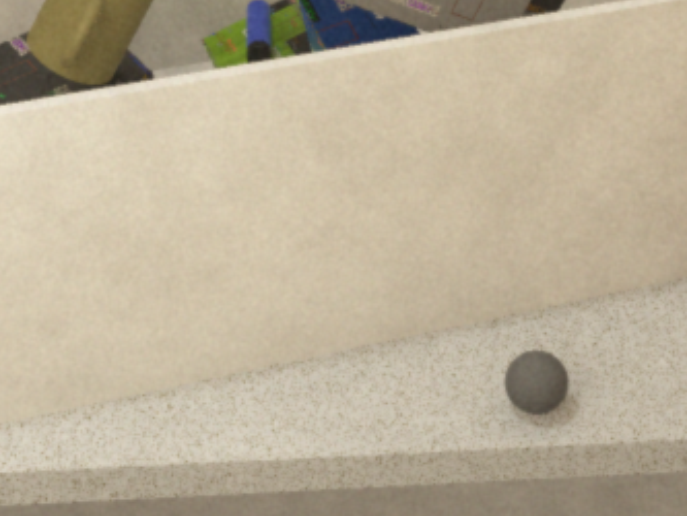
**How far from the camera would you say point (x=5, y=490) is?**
1.23 m.

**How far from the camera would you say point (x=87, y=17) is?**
1.32 m.

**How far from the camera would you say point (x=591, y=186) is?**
1.31 m.

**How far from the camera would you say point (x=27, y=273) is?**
1.20 m.

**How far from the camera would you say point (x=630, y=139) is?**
1.30 m.

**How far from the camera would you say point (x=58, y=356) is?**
1.24 m.

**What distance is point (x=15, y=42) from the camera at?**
1.50 m.

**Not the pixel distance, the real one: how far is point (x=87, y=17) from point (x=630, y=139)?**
0.36 m.

